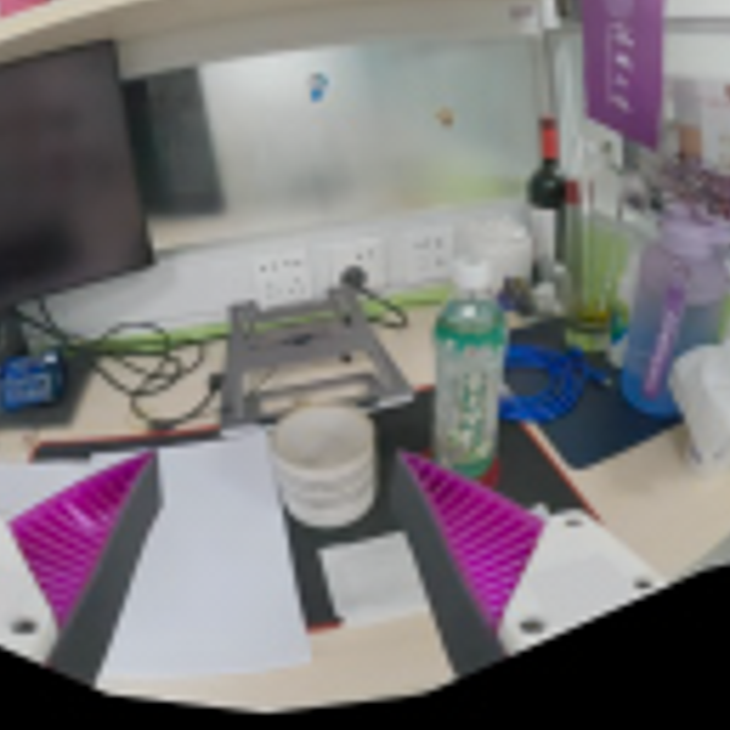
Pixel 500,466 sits 48.2 cm from the camera.
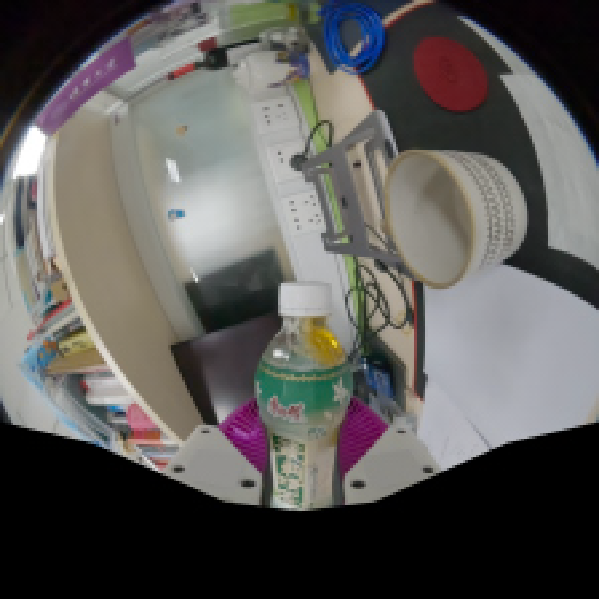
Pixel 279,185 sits 42.3 cm from the camera.
